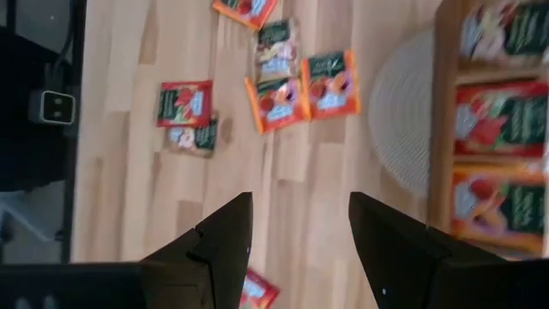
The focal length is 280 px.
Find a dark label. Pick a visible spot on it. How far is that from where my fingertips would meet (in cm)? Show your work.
Where the fingertips would meet: pixel (306, 201), depth ≈ 10.9 cm
Dark label: pixel (523, 206), depth ≈ 23.1 cm
Forward = object depth - fingertip depth = 23.1 - 10.9 = 12.2 cm
Right of the fingertips ≈ 19.4 cm
Down from the fingertips ≈ 2.5 cm
Total distance = sqrt(forward^2 + right^2 + down^2) = sqrt(12.2^2 + 19.4^2 + 2.5^2) = 23.1 cm
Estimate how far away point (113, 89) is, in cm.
41.2
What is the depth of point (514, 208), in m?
0.23
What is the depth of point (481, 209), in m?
0.25
